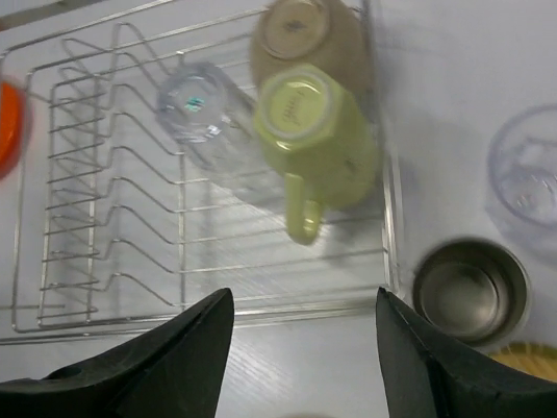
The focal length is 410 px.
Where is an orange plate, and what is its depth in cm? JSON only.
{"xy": [11, 109], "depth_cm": 49.8}
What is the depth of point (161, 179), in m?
0.440
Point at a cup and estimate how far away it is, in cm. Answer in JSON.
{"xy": [312, 127], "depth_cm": 25.6}
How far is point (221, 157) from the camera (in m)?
0.331
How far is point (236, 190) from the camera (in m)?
0.412
